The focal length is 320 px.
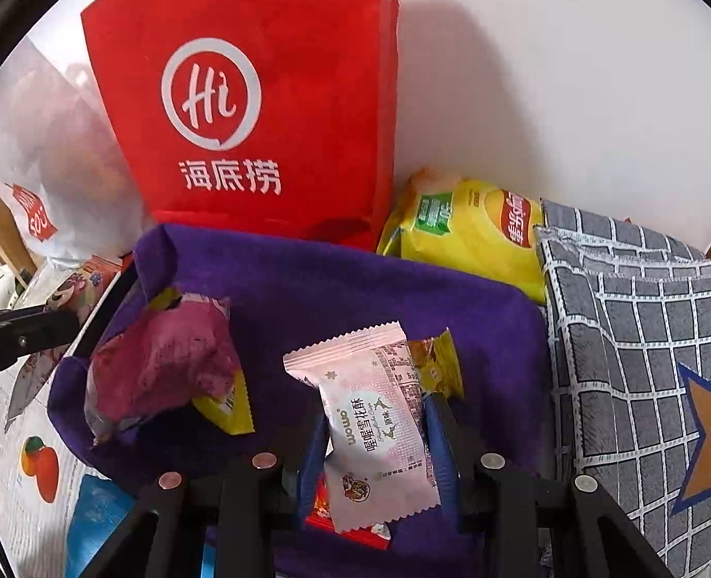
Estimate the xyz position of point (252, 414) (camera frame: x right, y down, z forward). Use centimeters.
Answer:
(-6.8, 7.9, 18.6)

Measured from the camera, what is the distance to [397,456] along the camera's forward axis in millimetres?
100

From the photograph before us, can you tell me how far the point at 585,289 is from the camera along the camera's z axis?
0.17 m

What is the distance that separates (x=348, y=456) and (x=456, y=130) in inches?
10.93

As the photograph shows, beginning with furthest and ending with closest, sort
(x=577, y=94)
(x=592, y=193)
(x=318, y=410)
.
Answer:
(x=592, y=193) > (x=577, y=94) > (x=318, y=410)

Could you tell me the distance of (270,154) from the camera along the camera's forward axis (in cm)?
19.0

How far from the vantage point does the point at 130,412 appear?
125 millimetres

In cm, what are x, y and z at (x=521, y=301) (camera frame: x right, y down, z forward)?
(11.5, 0.7, 20.0)

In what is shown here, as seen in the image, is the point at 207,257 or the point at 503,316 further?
the point at 207,257

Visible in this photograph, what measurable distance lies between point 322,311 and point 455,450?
6.53 inches

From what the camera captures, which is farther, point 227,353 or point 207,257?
point 207,257

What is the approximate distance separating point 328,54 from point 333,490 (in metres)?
0.19

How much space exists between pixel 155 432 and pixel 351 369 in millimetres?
167

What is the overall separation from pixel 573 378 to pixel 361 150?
0.18 m

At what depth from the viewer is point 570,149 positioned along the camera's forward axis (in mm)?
233

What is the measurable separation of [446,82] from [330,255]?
182 millimetres

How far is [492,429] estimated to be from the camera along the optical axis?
160 millimetres

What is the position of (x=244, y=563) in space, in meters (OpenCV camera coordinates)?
(-0.022, 0.050, 0.040)

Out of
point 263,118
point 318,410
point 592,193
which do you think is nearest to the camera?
point 318,410

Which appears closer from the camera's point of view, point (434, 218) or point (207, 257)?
point (434, 218)

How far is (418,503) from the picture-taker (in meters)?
0.10

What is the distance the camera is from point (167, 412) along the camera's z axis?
0.601 feet

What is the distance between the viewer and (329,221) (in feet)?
0.73
